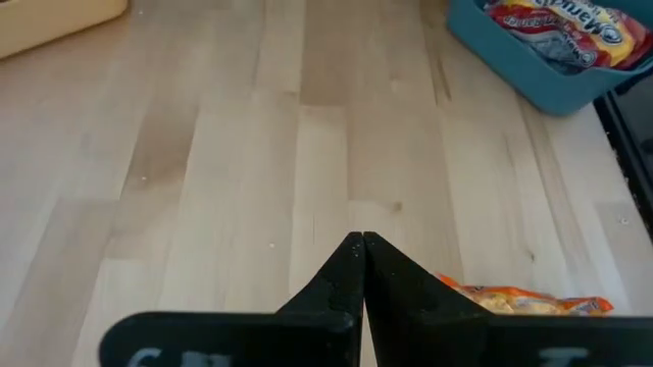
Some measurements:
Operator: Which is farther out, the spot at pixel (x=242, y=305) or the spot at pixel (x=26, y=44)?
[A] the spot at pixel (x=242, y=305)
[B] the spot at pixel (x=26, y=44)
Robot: [B]
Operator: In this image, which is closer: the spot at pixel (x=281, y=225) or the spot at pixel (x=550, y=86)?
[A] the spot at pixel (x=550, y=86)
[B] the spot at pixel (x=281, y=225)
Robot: [B]
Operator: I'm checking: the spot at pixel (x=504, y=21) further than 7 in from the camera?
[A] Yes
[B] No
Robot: [A]
